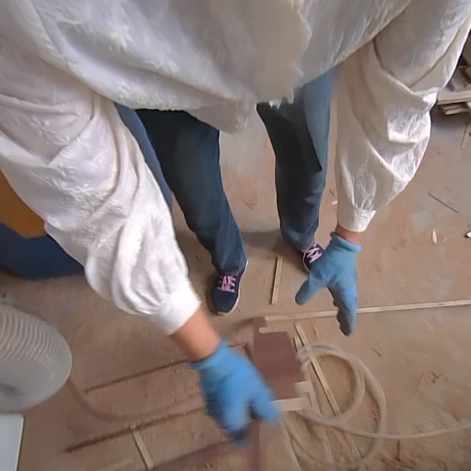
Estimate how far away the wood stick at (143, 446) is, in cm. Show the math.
Endpoints: (135, 428), (149, 469)
Physical span ≈ 13.2 cm
Span in the image = sqrt((149 - 135)^2 + (469 - 428)^2) = 43 px
Focal length ≈ 290 px
Depth = focal length * physical span / span in the image = 290 * 13.2 / 43 = 89.0 cm
